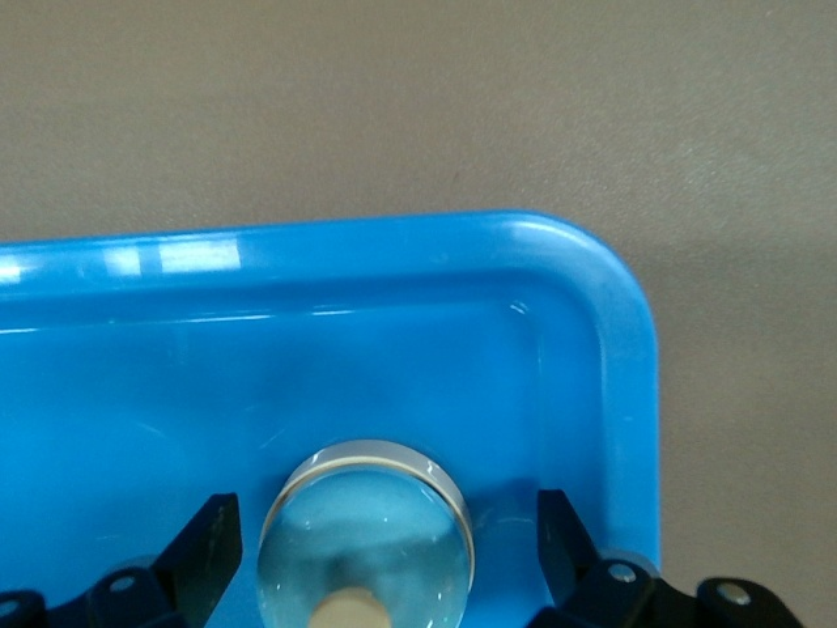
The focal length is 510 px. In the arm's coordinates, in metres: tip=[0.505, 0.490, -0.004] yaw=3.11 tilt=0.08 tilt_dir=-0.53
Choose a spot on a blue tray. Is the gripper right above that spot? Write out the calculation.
Blue tray: pixel (392, 237)
Where the gripper would land: (388, 500)
Offset right in the picture ≈ 0.007 m
Offset up in the picture ≈ 0.081 m
Picture right, in the arm's axes = (cos(yaw), sin(yaw)) = (cos(3.11), sin(3.11)) = (-1.000, 0.032)
Picture up, in the arm's axes = (-sin(yaw), cos(yaw)) = (-0.032, -1.000)
Move = offset right × picture right + offset up × picture up = 0.007 × (-1.000, 0.032) + 0.081 × (-0.032, -1.000) = (-0.010, -0.081) m
Target = tip + move = (0.505, 0.490) + (-0.010, -0.081) = (0.495, 0.409) m
Length of the move = √((-0.010)² + (-0.081)²) = 0.082 m
Lined up (within 0.02 m)? 0.082 ≥ 0.02, so no
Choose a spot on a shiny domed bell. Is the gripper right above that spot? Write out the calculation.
Shiny domed bell: pixel (372, 517)
Where the gripper would land: (388, 500)
Offset right in the picture ≈ 0.001 m
Offset up in the picture ≈ 0.011 m (measured in the arm's xy plane; from this camera angle, the point appears below the landing spot)
Picture right, in the arm's axes = (cos(yaw), sin(yaw)) = (cos(3.11), sin(3.11)) = (-1.000, 0.032)
Picture up, in the arm's axes = (-sin(yaw), cos(yaw)) = (-0.032, -1.000)
Move = offset right × picture right + offset up × picture up = 0.001 × (-1.000, 0.032) + 0.011 × (-0.032, -1.000) = (-0.001, -0.011) m
Target = tip + move = (0.505, 0.490) + (-0.001, -0.011) = (0.504, 0.479) m
Length of the move = √((-0.001)² + (-0.011)²) = 0.011 m
Lined up (within 0.02 m)? 0.011 < 0.02, so yes
